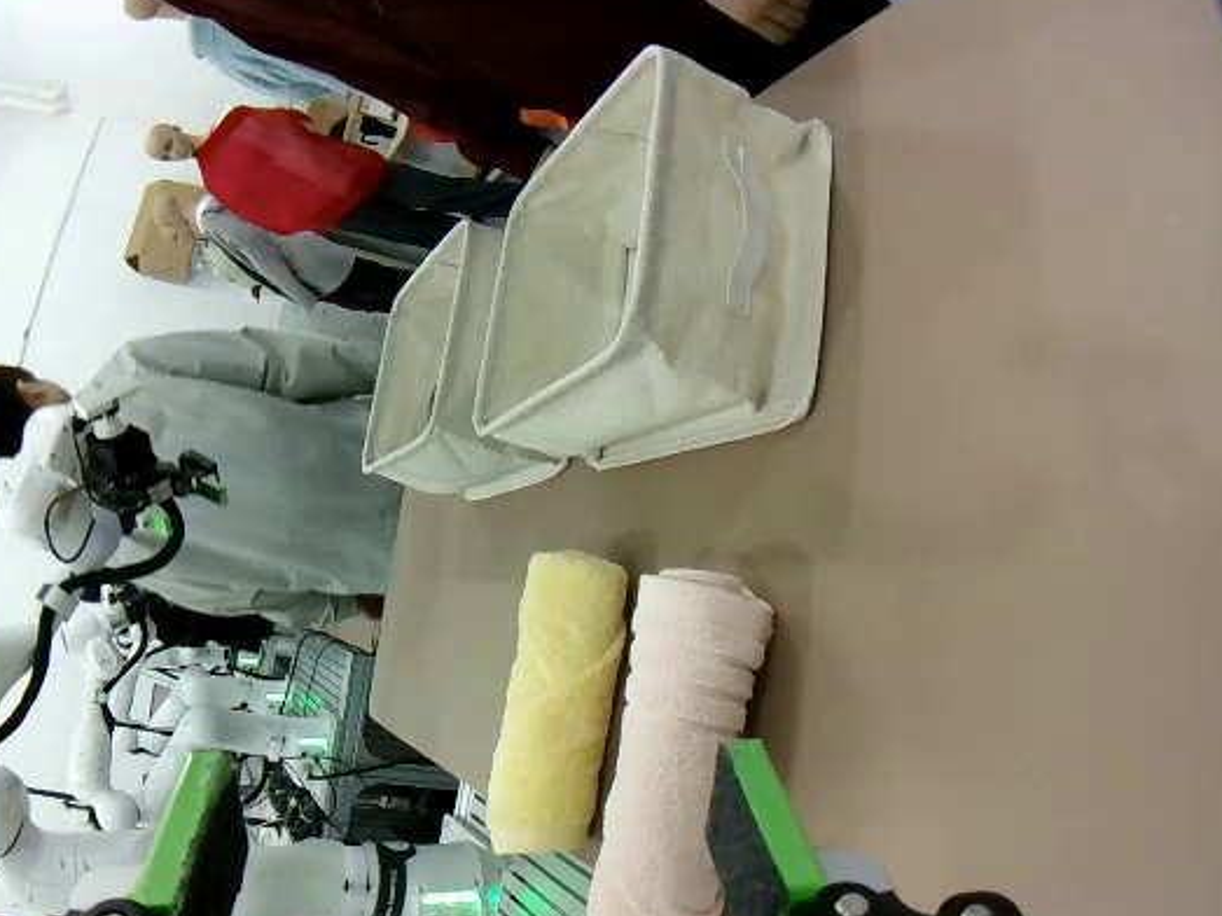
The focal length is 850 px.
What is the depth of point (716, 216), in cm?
45.6
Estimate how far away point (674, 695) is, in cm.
44.6
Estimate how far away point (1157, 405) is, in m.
0.266
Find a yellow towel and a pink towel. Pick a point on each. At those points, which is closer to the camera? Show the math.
Yellow towel: pixel (571, 622), depth ≈ 59.8 cm
Pink towel: pixel (702, 627), depth ≈ 44.8 cm
Compare the depths: 44.8 < 59.8
Closer to the camera: pink towel
